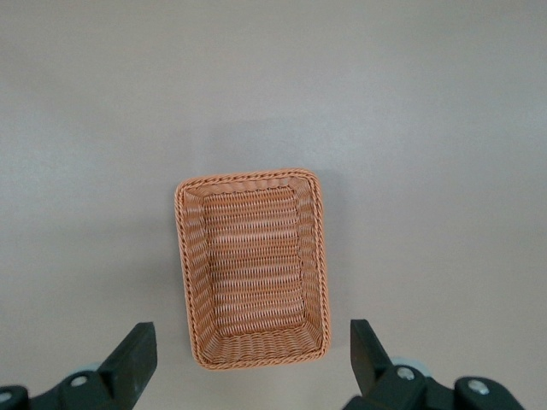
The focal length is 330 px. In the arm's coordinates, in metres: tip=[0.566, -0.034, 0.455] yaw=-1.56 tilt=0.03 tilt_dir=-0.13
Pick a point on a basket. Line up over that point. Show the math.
Basket: at (318, 255)
Going straight down, the gripper lands at: (266, 217)
Gap right in the image ~ 0.088 m
Gap up in the image ~ -0.060 m
Image right, in the arm's axes = (cos(yaw), sin(yaw)) = (cos(-1.56), sin(-1.56)) = (0.011, -1.000)
Image up, in the arm's axes = (-sin(yaw), cos(yaw)) = (1.000, 0.011)
Move = gap right * image right + gap up * image up = 0.088 * (0.011, -1.000) + (-0.060) * (1.000, 0.011) = (-0.059, -0.089) m
Target = tip + move = (0.566, -0.034) + (-0.059, -0.089) = (0.507, -0.123) m
Distance to move = sqrt((-0.059)**2 + (-0.089)**2) = 0.107 m
Lined up before the move (within 0.02 m)? 0.107 >= 0.02, so no
